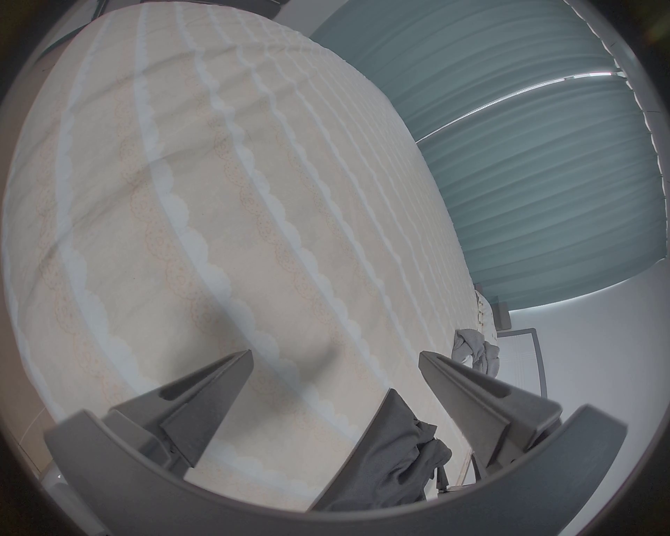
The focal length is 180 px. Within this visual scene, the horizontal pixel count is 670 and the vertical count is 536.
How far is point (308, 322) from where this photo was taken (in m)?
0.151

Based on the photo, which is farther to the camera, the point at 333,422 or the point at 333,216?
the point at 333,216

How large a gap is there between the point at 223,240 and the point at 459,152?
62.67 inches

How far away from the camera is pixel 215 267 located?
4.31 inches

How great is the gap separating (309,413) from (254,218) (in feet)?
0.556

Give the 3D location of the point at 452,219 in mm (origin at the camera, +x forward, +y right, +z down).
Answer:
(1297, 967, -399)

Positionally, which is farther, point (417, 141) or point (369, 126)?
point (417, 141)

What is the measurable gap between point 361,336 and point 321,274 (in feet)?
0.273

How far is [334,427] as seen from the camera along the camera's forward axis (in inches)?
5.46

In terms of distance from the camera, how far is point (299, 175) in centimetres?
18.2

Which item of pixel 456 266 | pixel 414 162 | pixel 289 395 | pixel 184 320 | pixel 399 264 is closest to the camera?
pixel 184 320

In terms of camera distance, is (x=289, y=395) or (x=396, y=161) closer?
(x=289, y=395)

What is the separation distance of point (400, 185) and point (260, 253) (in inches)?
15.61

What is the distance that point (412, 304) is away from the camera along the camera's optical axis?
0.297 m

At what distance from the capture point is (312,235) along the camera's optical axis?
0.579ft

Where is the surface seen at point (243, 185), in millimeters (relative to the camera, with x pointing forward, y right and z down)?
(135, -78, -70)

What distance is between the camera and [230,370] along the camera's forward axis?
0.069 meters

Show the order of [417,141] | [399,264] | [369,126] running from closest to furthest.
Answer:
1. [399,264]
2. [369,126]
3. [417,141]

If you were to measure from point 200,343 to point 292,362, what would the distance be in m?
0.070

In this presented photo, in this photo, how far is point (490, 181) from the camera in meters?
0.991

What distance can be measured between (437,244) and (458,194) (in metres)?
1.036

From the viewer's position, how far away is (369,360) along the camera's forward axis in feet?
0.630

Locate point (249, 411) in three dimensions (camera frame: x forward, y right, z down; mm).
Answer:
(98, -59, 99)
